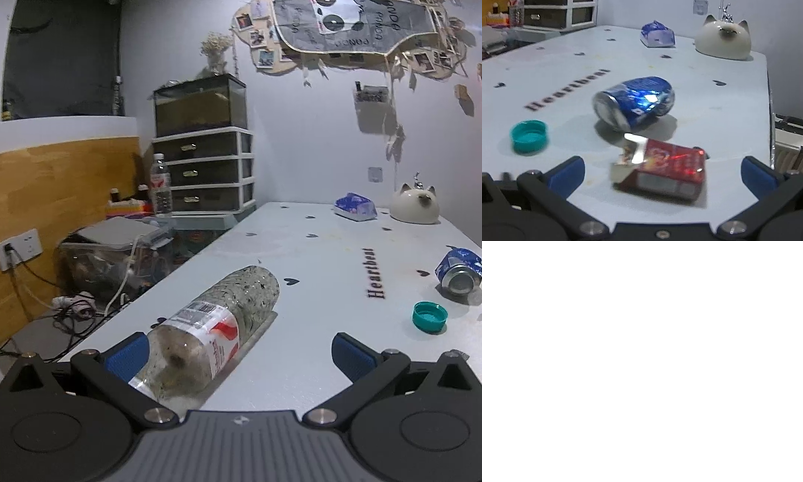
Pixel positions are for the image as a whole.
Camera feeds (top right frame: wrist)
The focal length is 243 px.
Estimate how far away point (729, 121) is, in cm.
36.5
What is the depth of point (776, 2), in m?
0.749
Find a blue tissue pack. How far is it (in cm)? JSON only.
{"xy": [658, 35], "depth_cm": 71.9}
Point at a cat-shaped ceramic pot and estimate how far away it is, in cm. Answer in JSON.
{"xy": [723, 40], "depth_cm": 67.4}
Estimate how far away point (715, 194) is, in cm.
22.5
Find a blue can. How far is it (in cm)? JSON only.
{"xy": [635, 102], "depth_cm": 28.8}
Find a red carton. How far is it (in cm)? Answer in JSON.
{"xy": [663, 170], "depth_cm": 21.6}
